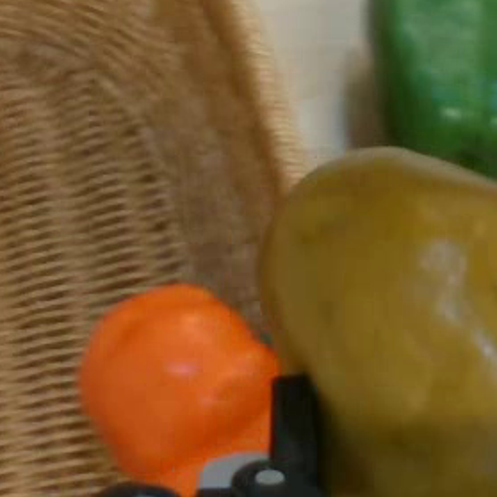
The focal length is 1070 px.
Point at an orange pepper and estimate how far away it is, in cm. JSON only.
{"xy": [175, 376], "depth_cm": 31.4}
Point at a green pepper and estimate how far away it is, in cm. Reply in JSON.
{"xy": [464, 20], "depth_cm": 38.9}
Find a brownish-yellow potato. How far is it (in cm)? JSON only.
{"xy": [424, 298], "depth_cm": 17.0}
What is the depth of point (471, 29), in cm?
38.8
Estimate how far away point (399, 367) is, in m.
0.167
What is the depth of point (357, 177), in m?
0.190
